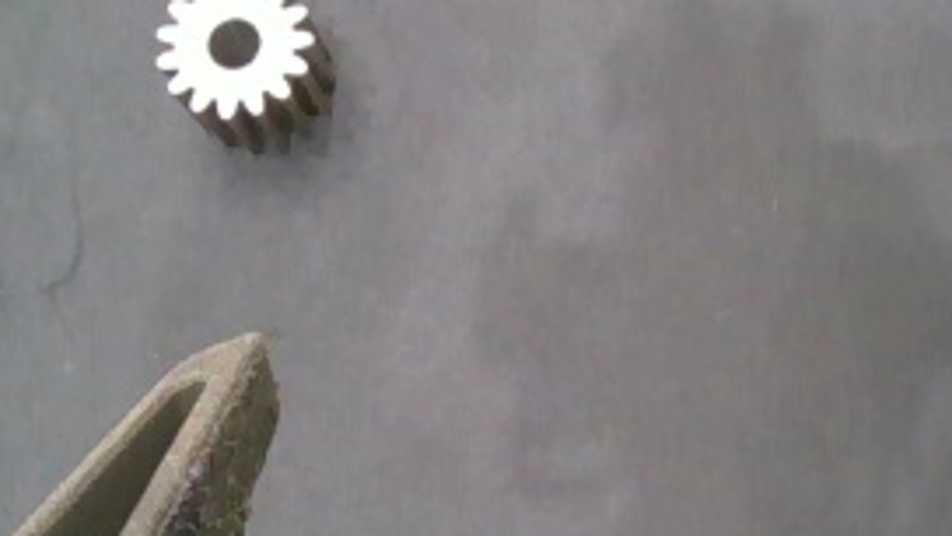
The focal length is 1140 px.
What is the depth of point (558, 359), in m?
0.317
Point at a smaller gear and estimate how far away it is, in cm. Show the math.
Position in the image: (246, 57)
Edges: (193, 112), (299, 6)
Apparent span = sqrt((299 - 193)^2 + (112 - 6)^2) = 150 px
True span: about 4.0 cm
Distance from the camera = focal length * true span / apparent span = 1140 * 4.0 / 150 = 30.4 cm
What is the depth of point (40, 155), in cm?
32.8
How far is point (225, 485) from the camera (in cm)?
11.3
